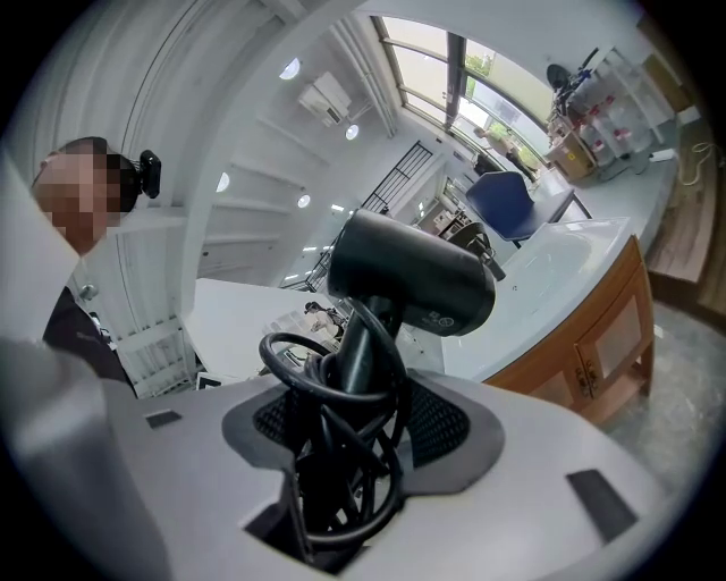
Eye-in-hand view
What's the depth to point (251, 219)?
roughly 528 centimetres
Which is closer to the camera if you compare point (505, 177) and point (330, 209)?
point (505, 177)
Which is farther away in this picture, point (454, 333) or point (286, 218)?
point (286, 218)
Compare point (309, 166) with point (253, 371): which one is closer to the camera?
point (253, 371)
